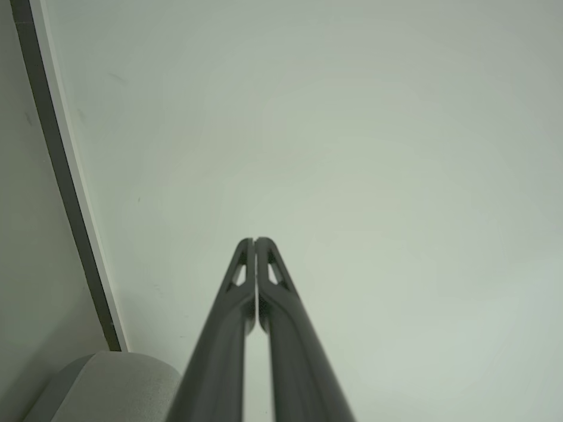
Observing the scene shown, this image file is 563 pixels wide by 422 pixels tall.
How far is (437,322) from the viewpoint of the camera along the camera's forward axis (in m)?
0.884

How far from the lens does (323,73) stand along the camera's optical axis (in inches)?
23.92

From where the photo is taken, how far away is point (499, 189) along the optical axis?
0.721 meters

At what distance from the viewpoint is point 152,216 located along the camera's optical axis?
2.316ft

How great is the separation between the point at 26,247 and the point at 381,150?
0.798m

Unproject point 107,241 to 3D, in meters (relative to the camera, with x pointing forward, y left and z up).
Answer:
(0.725, 0.462, -0.080)

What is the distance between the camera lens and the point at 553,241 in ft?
2.566

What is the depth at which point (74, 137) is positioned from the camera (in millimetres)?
615

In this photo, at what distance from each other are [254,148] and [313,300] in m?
0.460

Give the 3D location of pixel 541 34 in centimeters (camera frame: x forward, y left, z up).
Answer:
(59.6, -50.1, 34.1)

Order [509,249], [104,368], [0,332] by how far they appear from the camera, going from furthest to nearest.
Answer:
[509,249] > [104,368] > [0,332]

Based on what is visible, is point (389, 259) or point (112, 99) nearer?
point (112, 99)

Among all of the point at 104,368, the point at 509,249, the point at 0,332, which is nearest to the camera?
the point at 0,332

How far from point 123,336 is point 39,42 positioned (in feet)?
2.645

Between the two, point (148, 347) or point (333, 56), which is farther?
point (148, 347)

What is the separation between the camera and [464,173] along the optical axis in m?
0.703

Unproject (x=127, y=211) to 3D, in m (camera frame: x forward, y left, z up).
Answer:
(0.695, 0.385, 0.001)

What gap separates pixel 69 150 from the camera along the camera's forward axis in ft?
2.023

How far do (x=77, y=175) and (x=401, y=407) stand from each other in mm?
1276

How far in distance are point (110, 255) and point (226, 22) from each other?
62.8cm

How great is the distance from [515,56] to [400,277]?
54.2cm

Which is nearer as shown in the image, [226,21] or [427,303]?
[226,21]

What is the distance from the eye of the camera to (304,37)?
1.904 ft
